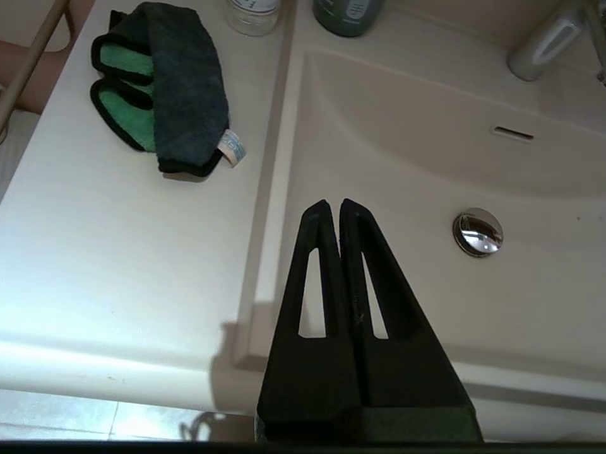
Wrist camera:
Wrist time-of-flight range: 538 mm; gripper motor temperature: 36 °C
### camera to the towel at <173, 88> distance pls
Give it in mm.
395

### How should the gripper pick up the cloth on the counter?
Pinch a fold and lift gently.

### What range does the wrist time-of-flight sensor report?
538 mm

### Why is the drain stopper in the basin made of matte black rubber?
The drain stopper is not matte black rubber; it has a shiny, metallic finish.

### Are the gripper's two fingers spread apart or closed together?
Closed together

